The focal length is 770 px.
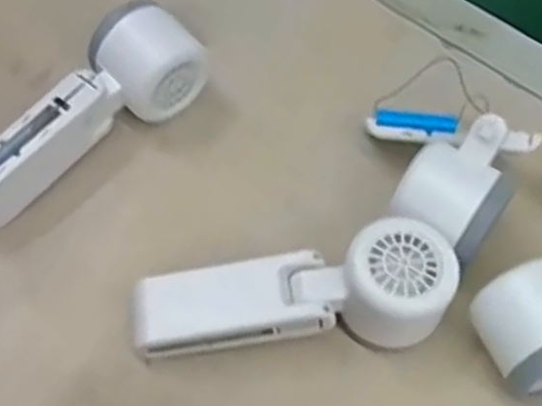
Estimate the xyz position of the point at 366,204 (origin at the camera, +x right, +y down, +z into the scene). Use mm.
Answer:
(57, 1, 457)

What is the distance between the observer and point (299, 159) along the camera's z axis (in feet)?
1.56

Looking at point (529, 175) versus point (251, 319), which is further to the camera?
point (529, 175)

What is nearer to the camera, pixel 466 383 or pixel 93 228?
pixel 466 383

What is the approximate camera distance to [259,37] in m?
0.51

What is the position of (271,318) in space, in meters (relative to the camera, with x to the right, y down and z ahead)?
(0.000, 0.060, 0.396)

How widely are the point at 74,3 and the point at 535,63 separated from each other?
310 millimetres

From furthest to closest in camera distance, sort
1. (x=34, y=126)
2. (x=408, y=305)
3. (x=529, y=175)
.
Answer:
(x=529, y=175), (x=34, y=126), (x=408, y=305)

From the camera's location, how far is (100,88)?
440mm

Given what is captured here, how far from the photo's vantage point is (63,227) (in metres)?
0.45

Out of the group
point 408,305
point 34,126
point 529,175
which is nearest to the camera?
point 408,305

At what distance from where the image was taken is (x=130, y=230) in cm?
45.4

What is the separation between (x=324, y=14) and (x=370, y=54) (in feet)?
0.15

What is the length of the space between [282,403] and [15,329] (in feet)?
0.49

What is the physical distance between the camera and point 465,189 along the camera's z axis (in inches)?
16.18

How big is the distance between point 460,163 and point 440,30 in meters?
0.14

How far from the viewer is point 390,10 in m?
0.53

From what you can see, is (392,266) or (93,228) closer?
(392,266)

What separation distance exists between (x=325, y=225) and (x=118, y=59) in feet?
0.52

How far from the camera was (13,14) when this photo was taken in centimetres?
51.4

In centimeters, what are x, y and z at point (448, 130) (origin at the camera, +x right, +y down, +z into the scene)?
(10.6, -4.3, 46.2)

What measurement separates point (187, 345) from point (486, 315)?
0.506 ft

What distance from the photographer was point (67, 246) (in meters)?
0.45
